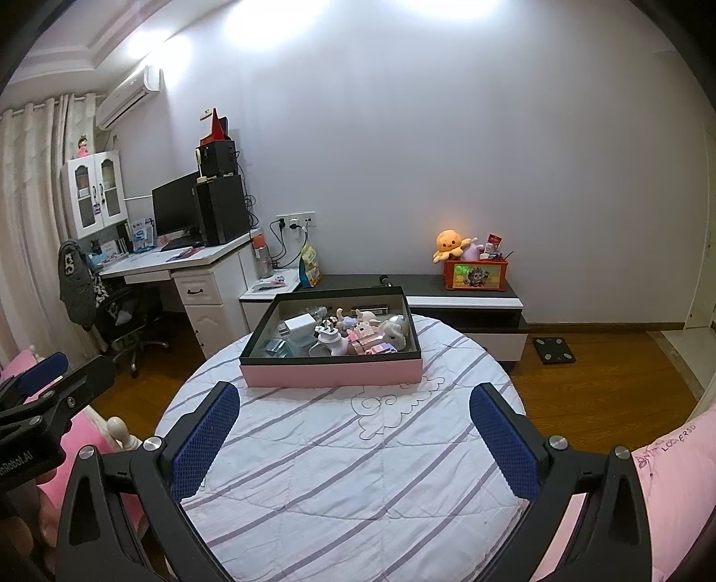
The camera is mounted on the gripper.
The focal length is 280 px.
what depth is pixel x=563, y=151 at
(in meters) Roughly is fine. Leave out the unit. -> 1.0
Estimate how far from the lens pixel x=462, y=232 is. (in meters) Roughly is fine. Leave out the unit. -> 1.4
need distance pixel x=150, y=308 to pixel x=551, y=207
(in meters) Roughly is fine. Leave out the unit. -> 2.7
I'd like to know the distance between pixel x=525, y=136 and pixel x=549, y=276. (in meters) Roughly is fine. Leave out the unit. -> 0.8
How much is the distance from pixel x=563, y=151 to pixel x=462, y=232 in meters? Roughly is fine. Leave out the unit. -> 0.8
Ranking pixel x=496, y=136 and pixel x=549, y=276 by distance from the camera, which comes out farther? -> pixel x=549, y=276
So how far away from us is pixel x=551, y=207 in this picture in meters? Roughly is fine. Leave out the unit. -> 1.2
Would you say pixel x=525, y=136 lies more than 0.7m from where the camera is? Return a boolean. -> true
